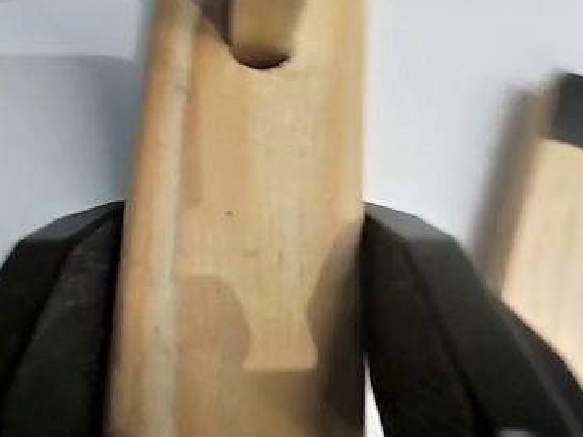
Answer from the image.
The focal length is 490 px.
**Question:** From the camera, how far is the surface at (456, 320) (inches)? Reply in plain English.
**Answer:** 2.5 in.

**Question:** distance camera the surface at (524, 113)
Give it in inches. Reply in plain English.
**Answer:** 4.9 in.

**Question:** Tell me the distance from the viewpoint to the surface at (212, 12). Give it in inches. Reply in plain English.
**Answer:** 3.4 in, roughly.

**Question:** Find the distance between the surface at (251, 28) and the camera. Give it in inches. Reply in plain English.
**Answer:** Estimated at 3.1 in.

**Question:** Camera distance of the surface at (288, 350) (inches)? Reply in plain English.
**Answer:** Its depth is about 3.1 in.

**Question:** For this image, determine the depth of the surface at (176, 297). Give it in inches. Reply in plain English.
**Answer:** That's 3.0 in.

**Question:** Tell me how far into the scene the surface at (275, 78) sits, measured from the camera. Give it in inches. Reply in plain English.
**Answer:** The camera is 3.4 in from the surface at (275, 78).

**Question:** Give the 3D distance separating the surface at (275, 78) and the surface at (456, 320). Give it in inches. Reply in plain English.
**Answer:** Around 2.0 in, point to point.

